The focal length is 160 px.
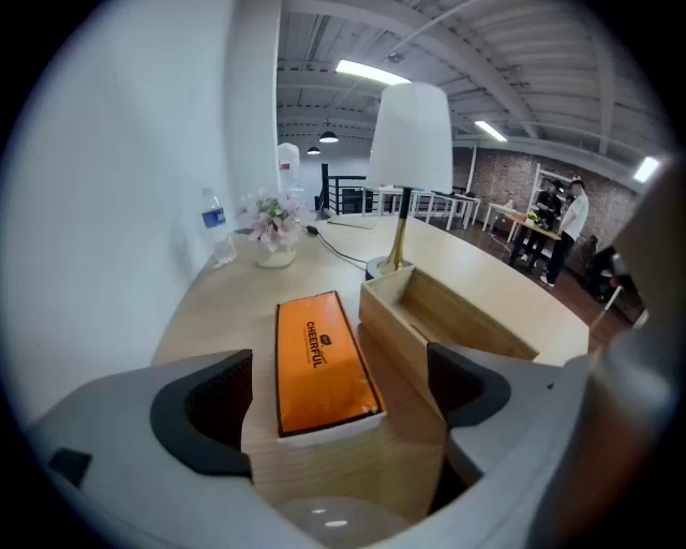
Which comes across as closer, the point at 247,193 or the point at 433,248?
the point at 433,248

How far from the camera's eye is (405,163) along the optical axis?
0.623ft

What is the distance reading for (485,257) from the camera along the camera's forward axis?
479 millimetres

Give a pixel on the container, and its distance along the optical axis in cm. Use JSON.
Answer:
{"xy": [400, 329], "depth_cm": 16.7}

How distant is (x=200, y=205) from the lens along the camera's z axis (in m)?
0.325

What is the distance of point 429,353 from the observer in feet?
0.303

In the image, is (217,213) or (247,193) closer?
(217,213)

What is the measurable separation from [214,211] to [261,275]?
212 millimetres

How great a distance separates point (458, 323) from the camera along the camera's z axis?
0.203 m

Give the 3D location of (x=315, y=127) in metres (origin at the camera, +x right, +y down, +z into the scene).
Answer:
(-0.890, -4.537, 3.890)

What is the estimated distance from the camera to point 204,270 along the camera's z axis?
14.63 inches

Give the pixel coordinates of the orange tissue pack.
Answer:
(321, 358)

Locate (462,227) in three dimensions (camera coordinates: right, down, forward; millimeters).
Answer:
(3157, -1263, 3689)

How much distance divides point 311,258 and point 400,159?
0.322 metres

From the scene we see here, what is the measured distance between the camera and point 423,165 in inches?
7.43

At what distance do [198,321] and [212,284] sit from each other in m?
0.119

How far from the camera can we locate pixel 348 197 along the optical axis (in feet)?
13.063

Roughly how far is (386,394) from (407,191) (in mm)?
322
